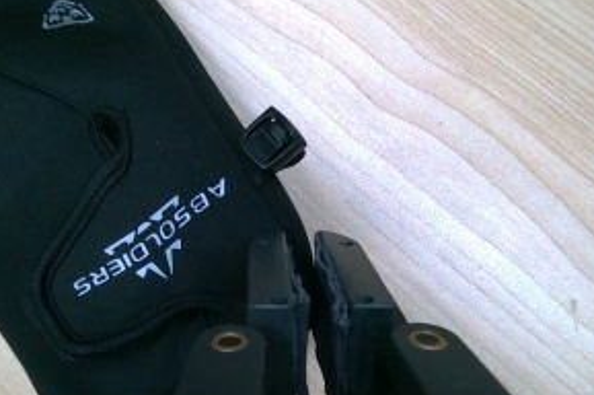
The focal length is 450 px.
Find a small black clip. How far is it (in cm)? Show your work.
Position in the image: (270, 140)
Edge pixels: (255, 122), (291, 164)
Apparent size = √((291 − 255)² + (164 − 122)²) = 55 px
Actual size ≈ 1.4 cm
Distance = focal length × actual size / apparent size = 450 × 1.4 / 55 = 11.5 cm
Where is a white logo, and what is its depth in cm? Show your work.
Position in the image: (142, 252)
Edge pixels: (142, 225), (174, 268)
Apparent size = √((174 − 142)² + (268 − 225)²) = 54 px
Actual size ≈ 1.3 cm
Distance = focal length × actual size / apparent size = 450 × 1.3 / 54 = 10.8 cm
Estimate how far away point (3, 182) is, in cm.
11.8
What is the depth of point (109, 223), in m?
0.108
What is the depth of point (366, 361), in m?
0.077
